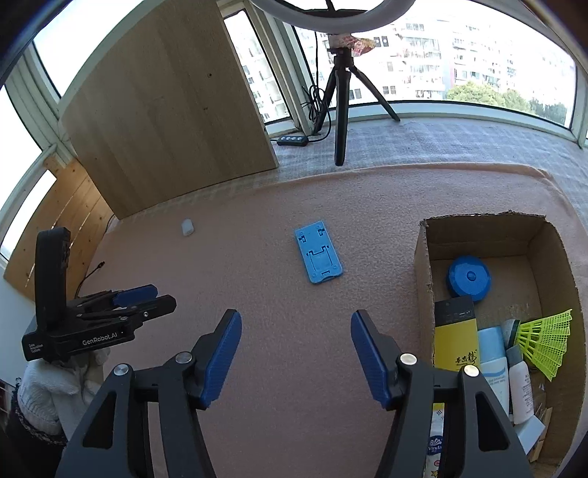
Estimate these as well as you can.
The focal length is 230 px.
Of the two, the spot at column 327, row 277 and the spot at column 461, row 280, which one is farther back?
The spot at column 327, row 277
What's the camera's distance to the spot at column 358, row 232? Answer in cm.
About 25.7cm
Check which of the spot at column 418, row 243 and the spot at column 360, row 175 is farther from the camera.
The spot at column 360, row 175
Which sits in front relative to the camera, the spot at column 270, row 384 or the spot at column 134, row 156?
The spot at column 270, row 384
